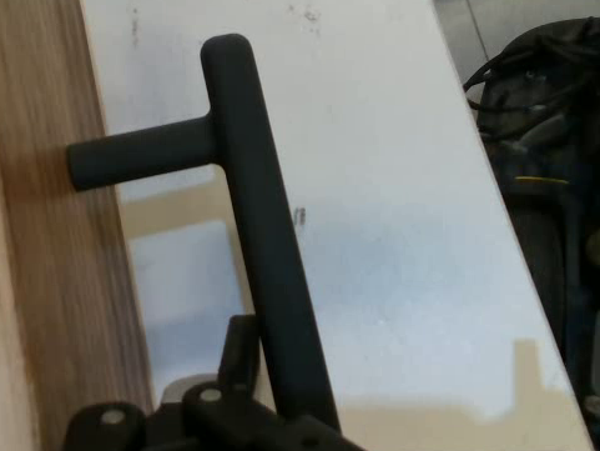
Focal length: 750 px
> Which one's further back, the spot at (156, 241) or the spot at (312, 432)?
the spot at (156, 241)
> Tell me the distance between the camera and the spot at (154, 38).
~284 millimetres
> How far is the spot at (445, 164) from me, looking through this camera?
~269 millimetres
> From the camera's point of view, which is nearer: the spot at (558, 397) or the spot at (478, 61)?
the spot at (558, 397)
